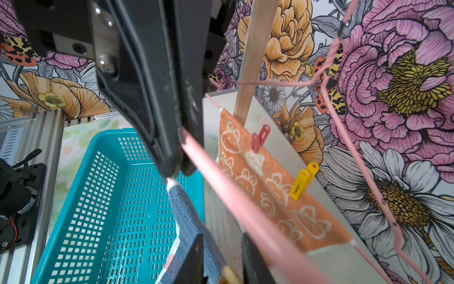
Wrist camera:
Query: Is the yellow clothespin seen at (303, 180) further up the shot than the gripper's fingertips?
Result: Yes.
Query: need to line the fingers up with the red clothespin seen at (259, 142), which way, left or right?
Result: right
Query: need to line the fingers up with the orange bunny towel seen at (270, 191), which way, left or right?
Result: right
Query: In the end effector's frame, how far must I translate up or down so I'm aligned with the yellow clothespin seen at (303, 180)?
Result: 0.034m down.
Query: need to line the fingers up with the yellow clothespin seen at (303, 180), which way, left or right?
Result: right
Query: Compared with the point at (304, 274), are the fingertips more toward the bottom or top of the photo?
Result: Top.
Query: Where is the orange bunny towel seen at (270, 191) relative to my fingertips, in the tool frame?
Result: 0.081m to the right, 0.100m down, 0.157m forward.
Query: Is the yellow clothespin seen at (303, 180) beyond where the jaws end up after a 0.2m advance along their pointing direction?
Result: No.
